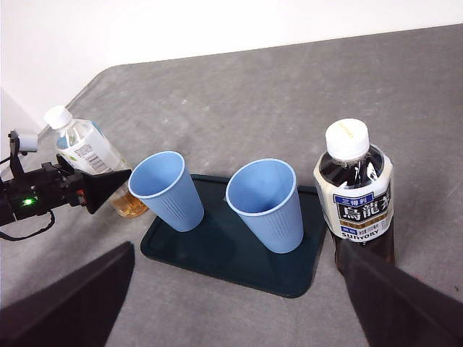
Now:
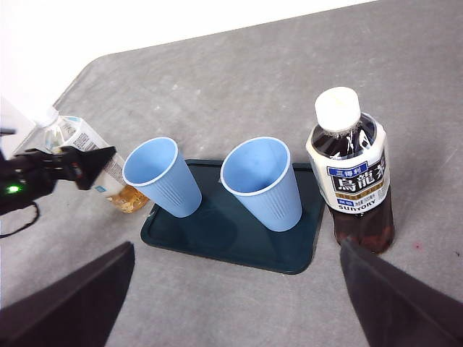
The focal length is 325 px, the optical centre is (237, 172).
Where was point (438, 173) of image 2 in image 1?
[440, 206]
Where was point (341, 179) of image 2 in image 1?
[346, 208]
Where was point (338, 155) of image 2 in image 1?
[346, 184]
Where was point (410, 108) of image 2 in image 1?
[415, 140]
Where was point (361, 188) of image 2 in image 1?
[365, 217]
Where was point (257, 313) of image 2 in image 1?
[253, 335]
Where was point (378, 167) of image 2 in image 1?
[384, 198]
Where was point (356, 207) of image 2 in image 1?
[359, 236]
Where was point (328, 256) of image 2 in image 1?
[327, 282]
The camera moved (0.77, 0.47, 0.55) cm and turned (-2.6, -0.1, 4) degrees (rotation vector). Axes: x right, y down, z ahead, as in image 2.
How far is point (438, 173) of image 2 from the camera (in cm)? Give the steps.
Match in image 1: (440, 206)
Lens distortion: small
Corrected for the turn = (440, 206) rotated by (2.6, 0.1, -4) degrees = (442, 177)
Parallax in x = 442 - 438 = 4 px, too small to triangulate
Depth: about 39.3 cm
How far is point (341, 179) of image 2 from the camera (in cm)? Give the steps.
Match in image 1: (346, 208)
Lens distortion: small
Corrected for the turn = (346, 208) rotated by (2.6, 0.1, -4) degrees = (348, 185)
Parallax in x = 348 - 341 = 7 px, too small to triangulate
Depth: about 26.1 cm
